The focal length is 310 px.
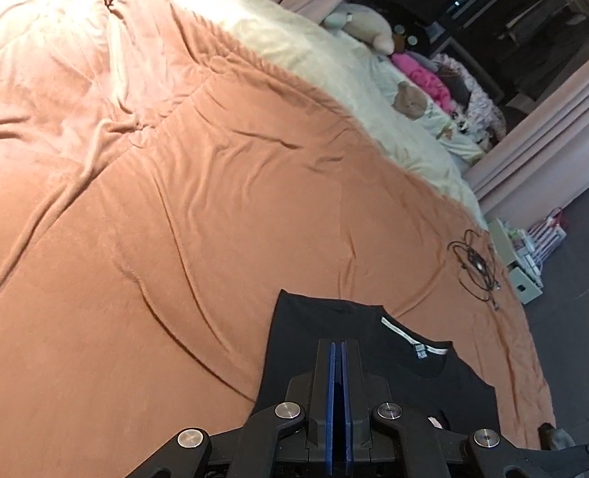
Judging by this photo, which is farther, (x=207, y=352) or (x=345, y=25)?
(x=345, y=25)

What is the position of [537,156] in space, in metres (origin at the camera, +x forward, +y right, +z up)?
(1.260, 1.279, 0.481)

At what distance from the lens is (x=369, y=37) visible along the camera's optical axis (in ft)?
3.92

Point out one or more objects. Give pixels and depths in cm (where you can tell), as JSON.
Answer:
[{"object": "orange bedspread", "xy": [130, 219], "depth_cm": 33.3}, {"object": "black T-shirt", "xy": [383, 372]}]

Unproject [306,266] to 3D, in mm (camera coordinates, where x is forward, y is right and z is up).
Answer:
(452, 17, -40)

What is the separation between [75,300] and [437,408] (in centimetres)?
49.2

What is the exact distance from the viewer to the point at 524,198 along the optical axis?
1.43m

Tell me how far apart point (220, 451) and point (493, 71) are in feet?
8.42

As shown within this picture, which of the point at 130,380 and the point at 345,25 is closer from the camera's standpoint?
the point at 130,380

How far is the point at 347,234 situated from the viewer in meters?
0.56

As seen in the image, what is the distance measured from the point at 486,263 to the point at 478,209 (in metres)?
0.25

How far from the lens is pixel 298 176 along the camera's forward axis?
59.1 cm

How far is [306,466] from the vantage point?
0.188ft

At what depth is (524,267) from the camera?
1.33m

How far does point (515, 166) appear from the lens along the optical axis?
1327mm

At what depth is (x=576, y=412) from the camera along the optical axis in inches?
34.84

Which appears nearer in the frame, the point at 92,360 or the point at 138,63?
the point at 92,360

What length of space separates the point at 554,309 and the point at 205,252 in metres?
1.87
